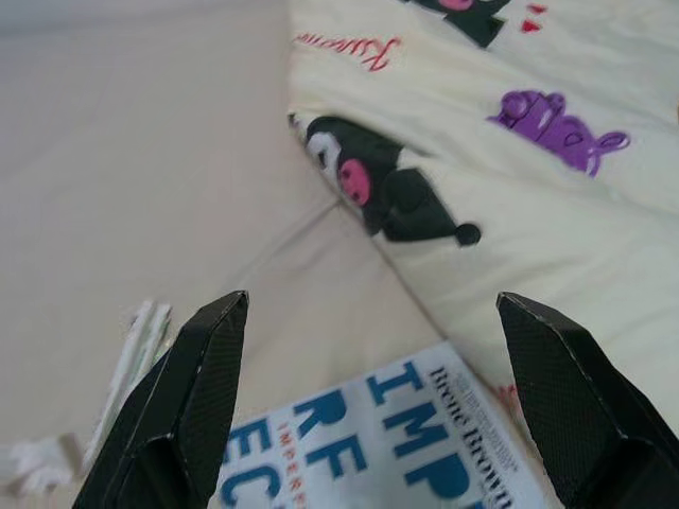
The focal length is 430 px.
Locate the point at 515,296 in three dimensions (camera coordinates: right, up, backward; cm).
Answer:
(4.6, -1.3, -11.2)

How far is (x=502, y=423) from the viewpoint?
296 mm

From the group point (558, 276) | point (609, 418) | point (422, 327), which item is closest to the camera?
point (609, 418)

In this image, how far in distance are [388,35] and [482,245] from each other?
324 mm

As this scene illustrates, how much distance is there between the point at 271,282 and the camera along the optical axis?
412 mm

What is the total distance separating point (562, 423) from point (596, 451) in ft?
0.034

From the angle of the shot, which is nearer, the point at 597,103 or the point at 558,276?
the point at 558,276

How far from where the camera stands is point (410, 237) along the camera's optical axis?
0.333m

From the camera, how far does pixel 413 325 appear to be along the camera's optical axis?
370 millimetres

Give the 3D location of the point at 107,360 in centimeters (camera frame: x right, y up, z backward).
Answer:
(-21.1, -10.3, -39.0)

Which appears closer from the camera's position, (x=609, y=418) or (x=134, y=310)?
(x=609, y=418)

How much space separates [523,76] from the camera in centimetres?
42.4

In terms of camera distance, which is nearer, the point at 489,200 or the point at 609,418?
the point at 609,418

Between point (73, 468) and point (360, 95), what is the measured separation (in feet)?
1.369

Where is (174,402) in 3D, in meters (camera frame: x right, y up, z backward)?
(-0.027, -0.025, -0.070)

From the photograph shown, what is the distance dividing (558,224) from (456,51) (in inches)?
10.66

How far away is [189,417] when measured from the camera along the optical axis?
71mm

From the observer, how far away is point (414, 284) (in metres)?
0.353

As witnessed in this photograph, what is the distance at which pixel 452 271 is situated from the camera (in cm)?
31.0

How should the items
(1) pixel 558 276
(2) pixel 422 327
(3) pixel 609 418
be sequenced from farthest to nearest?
(2) pixel 422 327
(1) pixel 558 276
(3) pixel 609 418

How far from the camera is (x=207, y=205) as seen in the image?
0.477 meters

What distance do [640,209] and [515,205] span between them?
0.251ft

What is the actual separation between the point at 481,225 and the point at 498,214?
0.043ft
